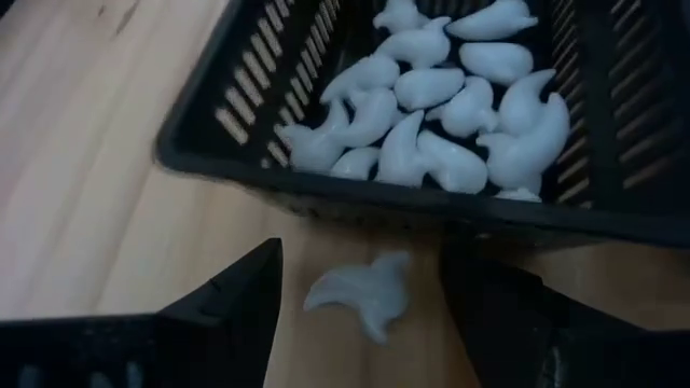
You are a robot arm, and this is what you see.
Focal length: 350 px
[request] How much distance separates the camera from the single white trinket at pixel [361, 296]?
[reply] 106mm.
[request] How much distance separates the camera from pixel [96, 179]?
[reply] 141mm.
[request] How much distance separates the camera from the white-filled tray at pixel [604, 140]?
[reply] 91mm.
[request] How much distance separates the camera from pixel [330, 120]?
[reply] 122mm.
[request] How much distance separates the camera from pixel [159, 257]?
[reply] 122mm.
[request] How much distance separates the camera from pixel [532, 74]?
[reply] 123mm.
